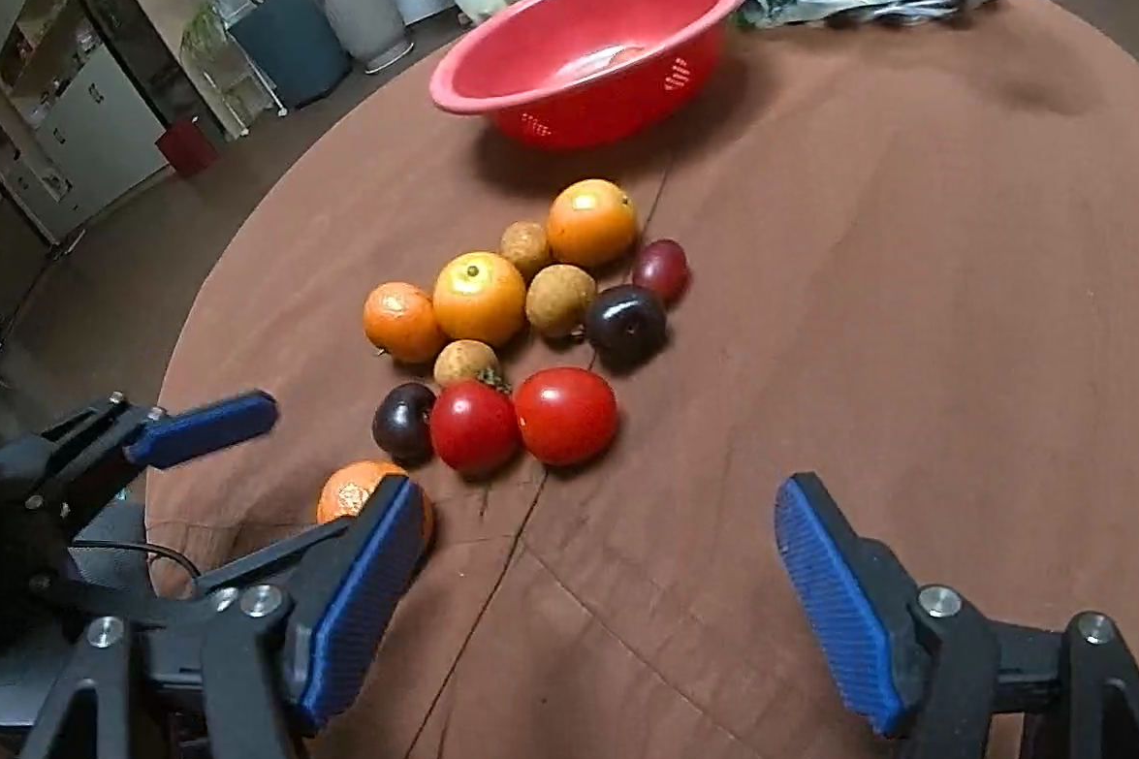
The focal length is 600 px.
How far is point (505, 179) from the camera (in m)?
0.327
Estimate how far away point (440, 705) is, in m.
0.152
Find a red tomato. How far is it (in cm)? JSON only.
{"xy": [565, 409], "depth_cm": 17.9}
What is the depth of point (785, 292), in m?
0.209
